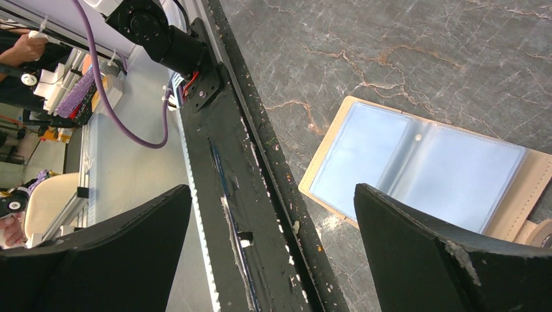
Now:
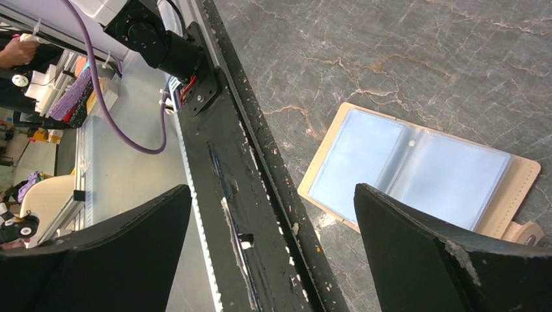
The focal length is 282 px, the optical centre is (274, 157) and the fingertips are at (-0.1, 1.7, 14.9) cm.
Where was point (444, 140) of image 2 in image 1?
[453, 134]
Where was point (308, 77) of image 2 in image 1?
[311, 70]
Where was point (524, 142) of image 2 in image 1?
[540, 135]
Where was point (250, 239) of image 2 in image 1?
[250, 237]
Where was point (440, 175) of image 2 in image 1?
[449, 171]
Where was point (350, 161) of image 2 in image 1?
[353, 156]
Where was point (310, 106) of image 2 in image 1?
[313, 100]
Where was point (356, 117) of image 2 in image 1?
[360, 111]
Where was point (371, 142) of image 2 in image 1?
[375, 136]
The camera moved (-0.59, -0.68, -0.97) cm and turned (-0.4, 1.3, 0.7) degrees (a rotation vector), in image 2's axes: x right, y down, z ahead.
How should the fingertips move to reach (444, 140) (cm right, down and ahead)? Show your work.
In image 1: (453, 134)
Lens distortion: small
Corrected for the turn = (453, 134) rotated by (0.4, -1.3, -0.7) degrees = (444, 130)
Disparity in y = 130 - 140 = -10 px
Pixels from centre = 130 - 157 = -27 px
Depth = (focal length * move down - pixels from centre * move ahead) / disparity = (282 * (-0.68) - (-27) * (-0.97)) / (-10) = (-191.76 - 26.19) / (-10) = -217.95 / (-10) = 21.8 cm
Right of the camera = (x - centre x) * depth / focal length = (444 - 274) * 21.8 / 282 = 13.1 cm
Down from the camera = (y - centre y) * depth / focal length = (140 - 157) * 21.8 / 282 = -1.3 cm
Offset = (right, down, depth) - fingertips = (13.1, -1.3, 21.8) - (-0.1, 1.7, 14.9) = (13.2, -3.0, 6.9) cm
Between the fingers? no
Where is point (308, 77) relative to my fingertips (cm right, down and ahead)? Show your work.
In image 1: (311, 70)
Lens distortion: small
Corrected for the turn = (311, 70) rotated by (0.4, -1.3, -0.7) degrees = (304, 68)
Disparity in y = 68 - 77 = -9 px, too small to triangulate
Depth by eye ~ 32.4 cm
Right of the camera = (x - centre x) * depth / focal length = (308 - 274) * 32.4 / 282 = 3.9 cm
Down from the camera = (y - centre y) * depth / focal length = (77 - 157) * 32.4 / 282 = -9.2 cm
Offset = (right, down, depth) - fingertips = (3.9, -9.2, 32.4) - (-0.1, 1.7, 14.9) = (4.0, -10.9, 17.5) cm
Between the fingers? no
